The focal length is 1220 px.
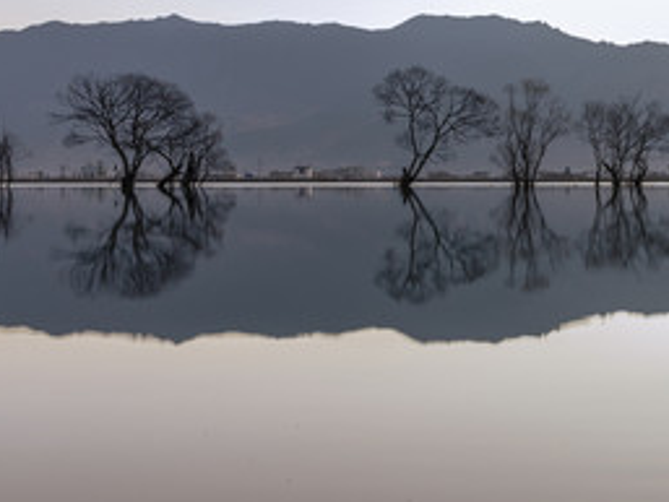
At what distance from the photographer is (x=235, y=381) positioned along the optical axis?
1233cm

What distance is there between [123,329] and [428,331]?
3930 mm

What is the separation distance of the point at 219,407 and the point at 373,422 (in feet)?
5.20

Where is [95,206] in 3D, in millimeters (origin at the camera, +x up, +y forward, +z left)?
(2191, 60819, 11455)

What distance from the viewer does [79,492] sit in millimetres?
8136

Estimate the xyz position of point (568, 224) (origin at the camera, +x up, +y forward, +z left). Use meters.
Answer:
(0.85, 40.39, -7.86)

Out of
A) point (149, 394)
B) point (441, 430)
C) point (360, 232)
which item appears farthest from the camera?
point (360, 232)

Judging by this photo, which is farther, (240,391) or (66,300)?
(66,300)

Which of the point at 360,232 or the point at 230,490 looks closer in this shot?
the point at 230,490

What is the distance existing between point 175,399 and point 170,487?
10.4 ft

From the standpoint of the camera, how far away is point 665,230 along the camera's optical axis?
36158mm

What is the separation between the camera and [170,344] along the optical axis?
48.4ft

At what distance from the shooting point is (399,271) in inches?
937

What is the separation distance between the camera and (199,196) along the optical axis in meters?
77.6

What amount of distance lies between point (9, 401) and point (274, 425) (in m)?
2.78

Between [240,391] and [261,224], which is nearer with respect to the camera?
[240,391]

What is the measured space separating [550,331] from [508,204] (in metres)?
45.5

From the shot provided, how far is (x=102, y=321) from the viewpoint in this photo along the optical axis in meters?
17.1

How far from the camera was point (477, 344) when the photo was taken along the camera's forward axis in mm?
14409

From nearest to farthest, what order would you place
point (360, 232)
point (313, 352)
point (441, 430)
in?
point (441, 430) < point (313, 352) < point (360, 232)

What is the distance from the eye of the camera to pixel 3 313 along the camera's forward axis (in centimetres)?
1818

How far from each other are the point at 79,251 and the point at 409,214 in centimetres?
2097

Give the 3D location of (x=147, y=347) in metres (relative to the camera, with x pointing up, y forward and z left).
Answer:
(-1.11, 14.62, 2.14)
